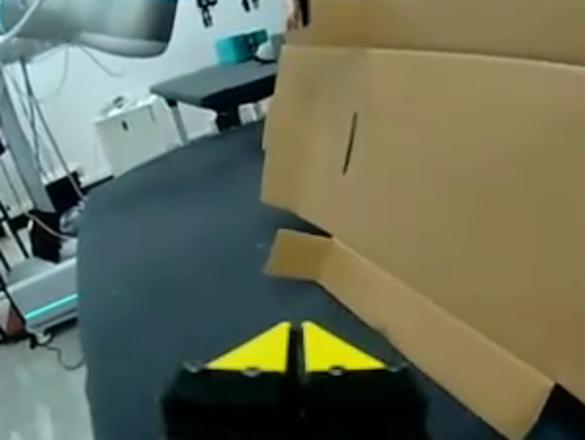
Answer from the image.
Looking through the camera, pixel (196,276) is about 36.6 centimeters away.
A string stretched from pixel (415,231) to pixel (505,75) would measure 10.7 centimeters.
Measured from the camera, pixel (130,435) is 22.0 centimeters away.
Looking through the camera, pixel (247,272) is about 35.6 centimeters away.
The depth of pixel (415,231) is 24.2 centimeters.
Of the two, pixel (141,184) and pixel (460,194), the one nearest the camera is pixel (460,194).
